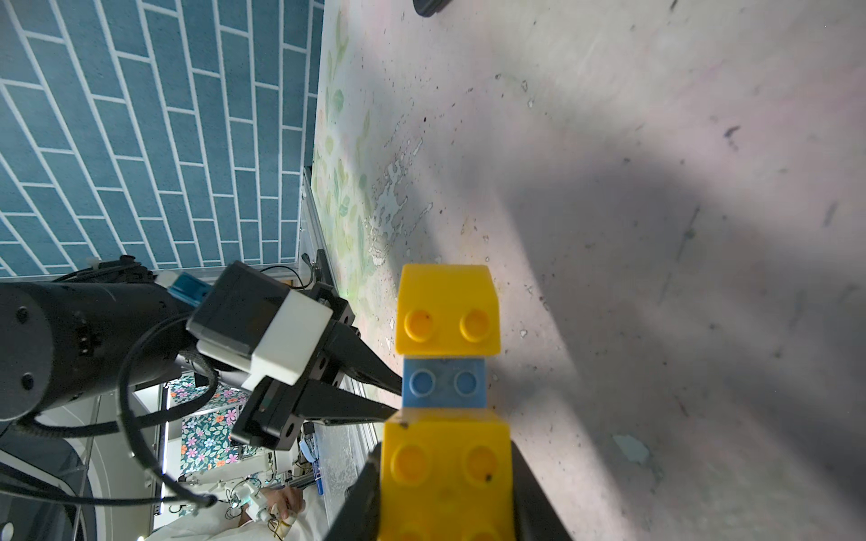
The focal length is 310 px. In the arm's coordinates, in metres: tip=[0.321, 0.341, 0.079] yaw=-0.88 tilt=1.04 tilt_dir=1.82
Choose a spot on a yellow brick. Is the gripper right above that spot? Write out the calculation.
Yellow brick: pixel (444, 450)
Where the gripper would land: (573, 398)
Offset right in the image ≈ 0.017 m (measured parallel to the ground, though from here the point appears left of the landing spot)
Offset up in the image ≈ 0.014 m (measured parallel to the ground, though from here the point appears below the landing spot)
Image right, in the arm's axes = (cos(yaw), sin(yaw)) = (cos(-0.88), sin(-0.88)) = (0.637, -0.771)
Image up, in the arm's axes = (-sin(yaw), cos(yaw)) = (0.771, 0.637)
Move = offset right * image right + offset up * image up = 0.017 * (0.637, -0.771) + 0.014 * (0.771, 0.637) = (0.022, -0.004) m
Goal = tip + move = (0.321, 0.341) + (0.022, -0.004) = (0.343, 0.337) m
Distance to move = sqrt(0.022^2 + (-0.004)^2) = 0.022 m
Lined up (within 0.02 m)? 0.022 >= 0.02, so no
